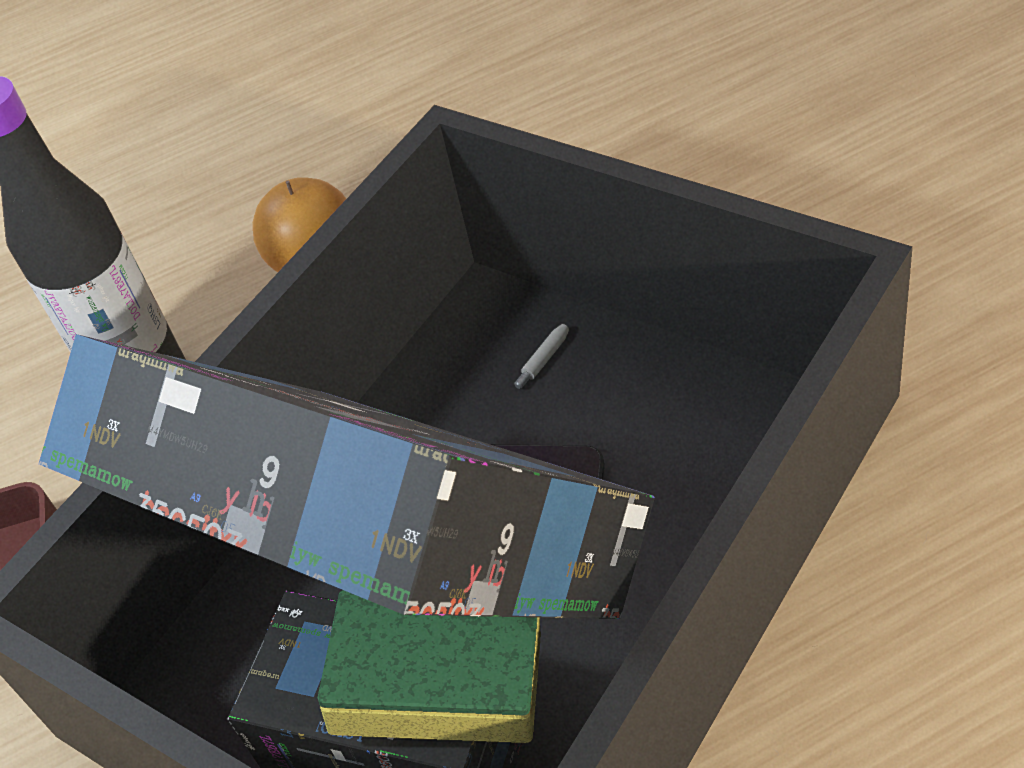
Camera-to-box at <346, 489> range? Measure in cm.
50.6 cm.
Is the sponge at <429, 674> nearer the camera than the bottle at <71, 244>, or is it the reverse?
The sponge.
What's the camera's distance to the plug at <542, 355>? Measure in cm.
84.2 cm.
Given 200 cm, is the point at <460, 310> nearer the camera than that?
Yes.
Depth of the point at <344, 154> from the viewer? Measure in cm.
101.2 cm.
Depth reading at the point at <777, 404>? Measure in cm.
80.1 cm.
